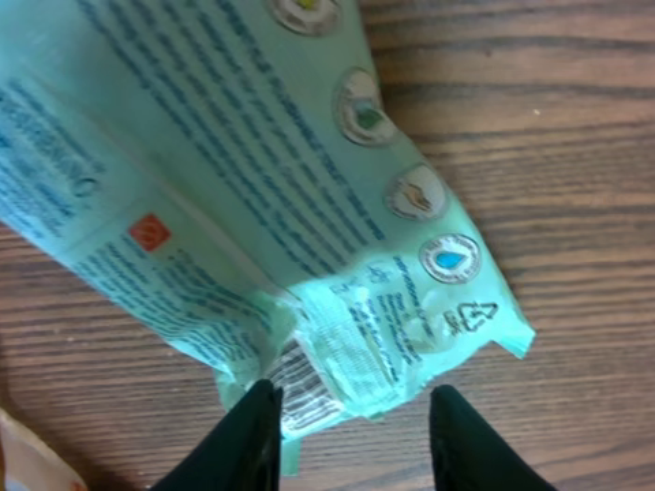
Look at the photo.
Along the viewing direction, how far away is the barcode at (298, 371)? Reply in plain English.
Looking through the camera, the barcode at (298, 371) is about 11.2 centimetres away.
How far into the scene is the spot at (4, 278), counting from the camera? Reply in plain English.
The picture puts the spot at (4, 278) at a depth of 12.1 centimetres.
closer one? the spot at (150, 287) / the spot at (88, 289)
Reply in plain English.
Comparing how far the spot at (150, 287) and the spot at (88, 289) are from the camera, the nearer is the spot at (150, 287).
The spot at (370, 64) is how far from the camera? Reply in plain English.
The spot at (370, 64) sits 9.2 centimetres from the camera.
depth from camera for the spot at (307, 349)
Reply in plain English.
The depth at the spot at (307, 349) is 11.0 centimetres.
